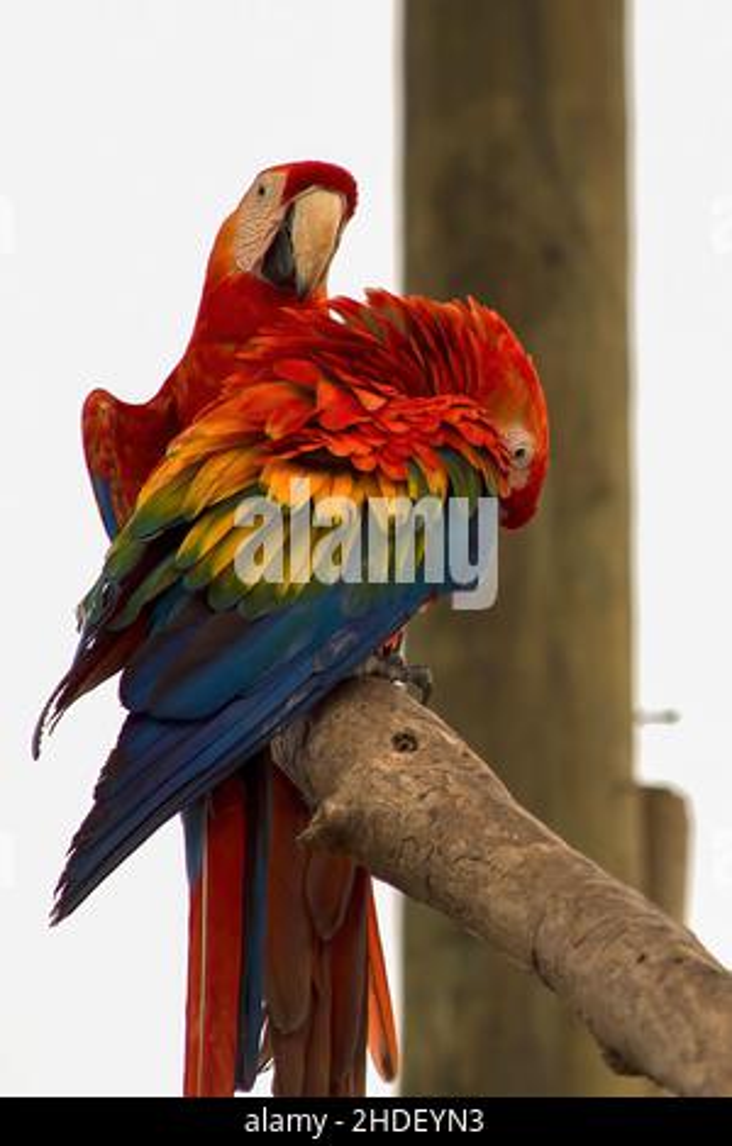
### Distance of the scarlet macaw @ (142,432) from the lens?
It's roughly 95 in from the lens.

